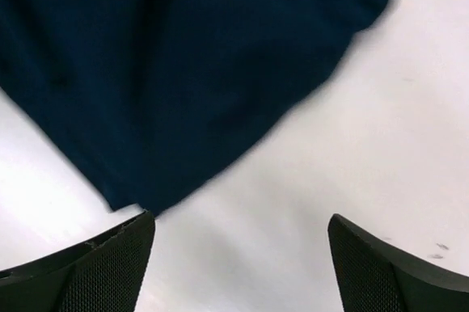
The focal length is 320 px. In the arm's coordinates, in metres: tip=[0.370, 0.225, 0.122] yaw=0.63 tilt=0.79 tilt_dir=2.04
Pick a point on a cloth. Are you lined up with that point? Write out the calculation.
Cloth: at (151, 84)
Where the gripper would land if lowered straight down: (226, 191)
Gap right in the picture ~ -0.052 m
Gap up in the picture ~ 0.078 m
Picture right, in the arm's axes = (cos(yaw), sin(yaw)) = (cos(0.63), sin(0.63)) = (0.808, 0.589)
Picture up, in the arm's axes = (-sin(yaw), cos(yaw)) = (-0.589, 0.808)
Move = gap right * picture right + gap up * picture up = -0.052 * (0.808, 0.589) + 0.078 * (-0.589, 0.808) = (-0.088, 0.032) m
Goal = tip + move = (0.370, 0.225) + (-0.088, 0.032) = (0.282, 0.257) m
Distance to move = sqrt((-0.088)**2 + 0.032**2) = 0.094 m
Lined up (within 0.02 m)? 0.094 >= 0.02, so no
